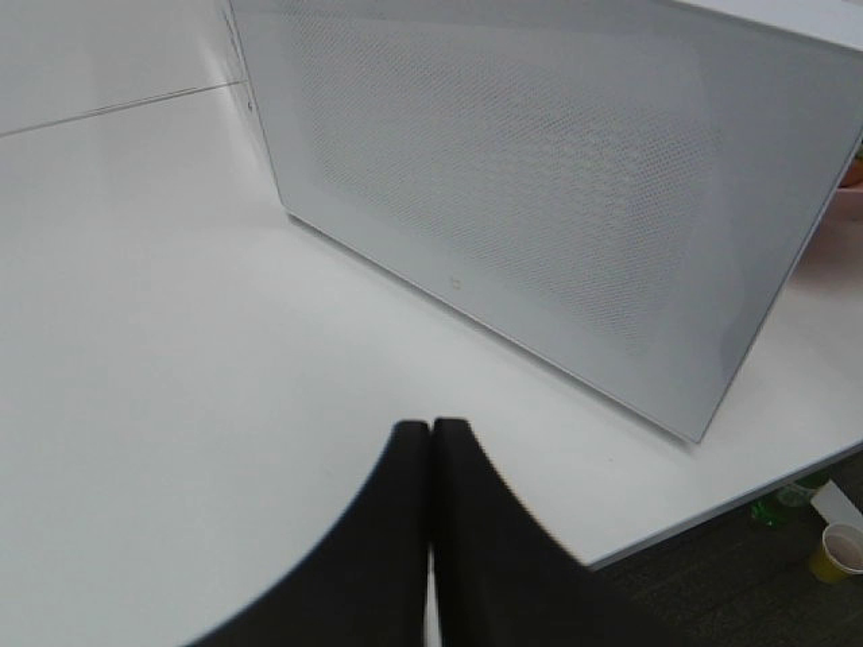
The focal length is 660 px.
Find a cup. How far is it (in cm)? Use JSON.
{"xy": [838, 560], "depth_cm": 107.9}
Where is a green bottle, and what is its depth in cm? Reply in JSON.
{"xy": [777, 508], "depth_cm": 115.3}
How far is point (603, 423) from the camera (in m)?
0.409
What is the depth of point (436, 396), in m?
0.426
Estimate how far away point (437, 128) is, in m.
0.363
